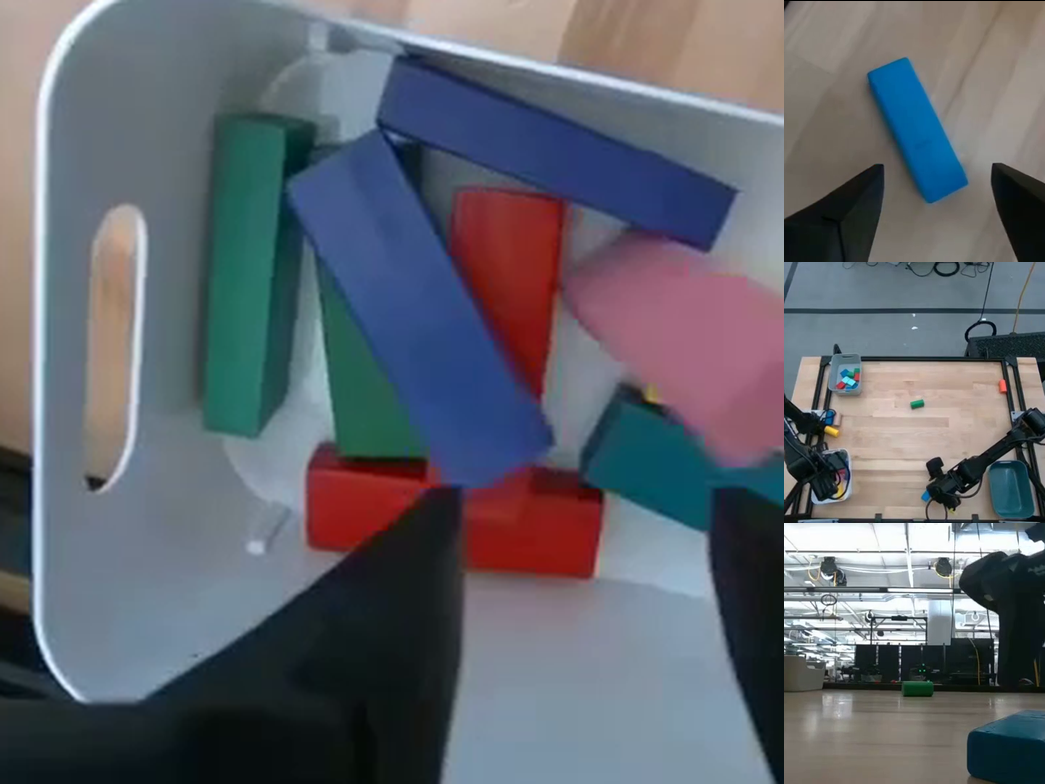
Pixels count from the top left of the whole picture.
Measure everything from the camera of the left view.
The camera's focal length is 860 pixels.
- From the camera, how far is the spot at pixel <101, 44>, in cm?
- 13.5 cm.
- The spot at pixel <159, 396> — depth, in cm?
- 19.3 cm.
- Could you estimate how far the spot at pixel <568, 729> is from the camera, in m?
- 0.189 m.
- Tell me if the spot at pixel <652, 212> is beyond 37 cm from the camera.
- No.
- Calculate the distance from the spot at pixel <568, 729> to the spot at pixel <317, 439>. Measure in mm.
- 96 mm.
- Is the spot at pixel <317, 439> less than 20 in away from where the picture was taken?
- Yes.
